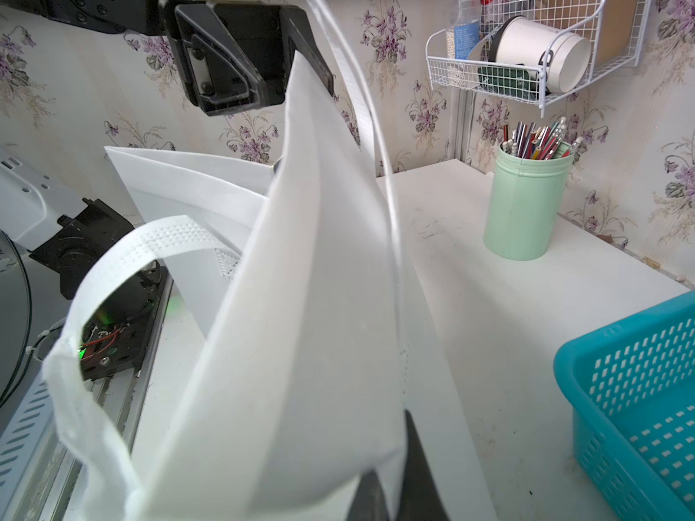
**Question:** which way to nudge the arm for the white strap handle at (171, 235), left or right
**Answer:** In this image, the white strap handle at (171, 235) sits on the gripper's left.

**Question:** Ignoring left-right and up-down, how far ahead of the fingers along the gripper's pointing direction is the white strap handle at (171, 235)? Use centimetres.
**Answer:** The approach-axis offset between the TCP and the white strap handle at (171, 235) is 5.7 cm.

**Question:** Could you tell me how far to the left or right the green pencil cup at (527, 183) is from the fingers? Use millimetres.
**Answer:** The arm's lateral step to align the jaws with the green pencil cup at (527, 183) is 196 mm right.

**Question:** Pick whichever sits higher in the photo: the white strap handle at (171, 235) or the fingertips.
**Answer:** The white strap handle at (171, 235) is higher in the photo.

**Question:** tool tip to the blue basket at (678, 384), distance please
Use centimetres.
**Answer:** From the fingertips, the distance to the blue basket at (678, 384) comes to 36.6 cm.

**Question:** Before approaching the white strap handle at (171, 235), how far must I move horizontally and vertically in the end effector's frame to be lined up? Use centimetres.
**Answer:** The in-plane displacement from the gripper axis to the white strap handle at (171, 235) amounts to 9.6 cm left and 3.8 cm up.

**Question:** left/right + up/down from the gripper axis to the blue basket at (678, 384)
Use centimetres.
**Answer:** To center the blue basket at (678, 384) on the tool axis, the gripper moves 29.7 cm right and 15.1 cm down.

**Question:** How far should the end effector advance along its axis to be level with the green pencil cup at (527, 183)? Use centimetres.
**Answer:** Depth-wise, along the approach, the green pencil cup at (527, 183) lies in front of the fingers by 34.8 cm.

